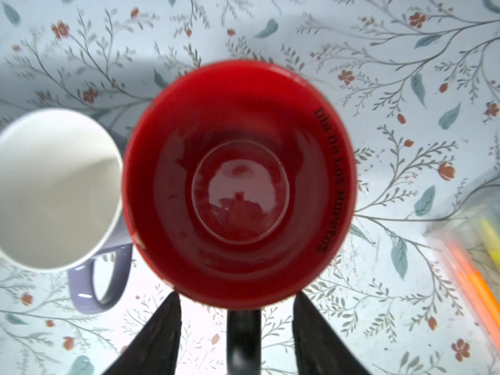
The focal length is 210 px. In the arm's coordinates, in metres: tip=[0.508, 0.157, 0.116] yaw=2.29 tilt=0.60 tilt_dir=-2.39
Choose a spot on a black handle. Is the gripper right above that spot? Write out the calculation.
Black handle: pixel (243, 356)
Going straight down, the gripper lands at: (235, 302)
Error right in the image: about 0.004 m
Error up in the image: about -0.023 m
Image right, in the arm's axes = (cos(yaw), sin(yaw)) = (cos(2.29), sin(2.29)) = (-0.659, 0.752)
Image up, in the arm's axes = (-sin(yaw), cos(yaw)) = (-0.752, -0.659)
Move = error right * image right + error up * image up = 0.004 * (-0.659, 0.752) + (-0.023) * (-0.752, -0.659) = (0.015, 0.018) m
Target = tip + move = (0.508, 0.157) + (0.015, 0.018) = (0.523, 0.175) m
Distance to move = sqrt(0.015^2 + 0.018^2) = 0.023 m
Lined up (within 0.02 m)? 0.023 >= 0.02, so no
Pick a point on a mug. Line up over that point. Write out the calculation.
Mug: pixel (26, 189)
Going straight down, the gripper lands at: (235, 302)
Error right in the image: about -0.141 m
Error up in the image: about 0.053 m
Image right, in the arm's axes = (cos(yaw), sin(yaw)) = (cos(2.29), sin(2.29)) = (-0.659, 0.752)
Image up, in the arm's axes = (-sin(yaw), cos(yaw)) = (-0.752, -0.659)
Move = error right * image right + error up * image up = -0.141 * (-0.659, 0.752) + 0.053 * (-0.752, -0.659) = (0.053, -0.141) m
Target = tip + move = (0.508, 0.157) + (0.053, -0.141) = (0.561, 0.016) m
Distance to move = sqrt(0.053^2 + (-0.141)^2) = 0.151 m
Lined up to begin with (within 0.02 m)? 0.151 >= 0.02, so no
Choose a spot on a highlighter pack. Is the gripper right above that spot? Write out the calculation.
Highlighter pack: pixel (487, 246)
Going straight down, the gripper lands at: (235, 302)
Error right in the image: about 0.216 m
Error up in the image: about 0.008 m
Image right, in the arm's axes = (cos(yaw), sin(yaw)) = (cos(2.29), sin(2.29)) = (-0.659, 0.752)
Image up, in the arm's axes = (-sin(yaw), cos(yaw)) = (-0.752, -0.659)
Move = error right * image right + error up * image up = 0.216 * (-0.659, 0.752) + 0.008 * (-0.752, -0.659) = (-0.148, 0.157) m
Target = tip + move = (0.508, 0.157) + (-0.148, 0.157) = (0.360, 0.314) m
Distance to move = sqrt((-0.148)^2 + 0.157^2) = 0.216 m
Lined up (within 0.02 m)? 0.216 >= 0.02, so no
